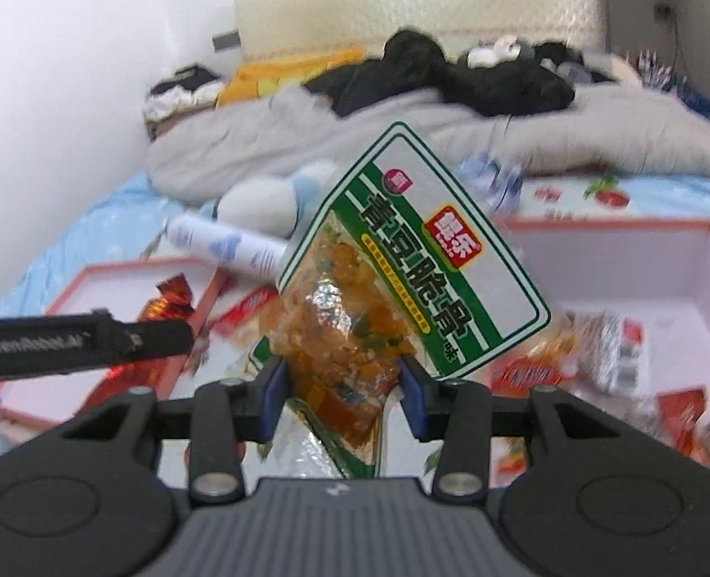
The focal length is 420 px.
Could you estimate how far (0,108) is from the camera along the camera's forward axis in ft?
3.18

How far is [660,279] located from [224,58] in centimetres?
227.9

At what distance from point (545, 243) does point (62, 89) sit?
1.79 metres

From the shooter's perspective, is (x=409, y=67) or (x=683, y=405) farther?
(x=409, y=67)

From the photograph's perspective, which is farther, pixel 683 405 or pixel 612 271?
pixel 612 271

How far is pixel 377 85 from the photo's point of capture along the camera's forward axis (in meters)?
0.96

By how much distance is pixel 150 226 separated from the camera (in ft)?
2.76

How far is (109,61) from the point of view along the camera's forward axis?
58.23 inches

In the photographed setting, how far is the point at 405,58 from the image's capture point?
1.01m

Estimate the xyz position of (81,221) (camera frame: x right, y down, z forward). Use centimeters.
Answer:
(-75.1, -17.5, 95.9)

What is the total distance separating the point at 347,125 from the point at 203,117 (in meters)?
0.79

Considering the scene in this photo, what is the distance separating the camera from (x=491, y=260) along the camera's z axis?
139 millimetres

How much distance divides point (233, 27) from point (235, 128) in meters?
1.18

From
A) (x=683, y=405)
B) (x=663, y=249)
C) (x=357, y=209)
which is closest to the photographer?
(x=357, y=209)

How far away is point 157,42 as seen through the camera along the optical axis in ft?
5.88

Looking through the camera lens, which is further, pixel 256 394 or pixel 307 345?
pixel 307 345

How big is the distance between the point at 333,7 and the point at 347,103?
106.0 cm

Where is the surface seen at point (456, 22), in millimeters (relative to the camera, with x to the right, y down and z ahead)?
(481, -1206, 1586)

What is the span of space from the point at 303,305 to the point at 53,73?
1.79 metres

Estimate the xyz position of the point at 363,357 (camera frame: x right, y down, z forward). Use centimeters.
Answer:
(0.3, 2.2, 13.1)

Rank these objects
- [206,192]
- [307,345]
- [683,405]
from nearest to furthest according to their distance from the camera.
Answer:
[307,345] → [683,405] → [206,192]

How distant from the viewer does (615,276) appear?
0.43 metres

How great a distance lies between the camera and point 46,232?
4.168 feet
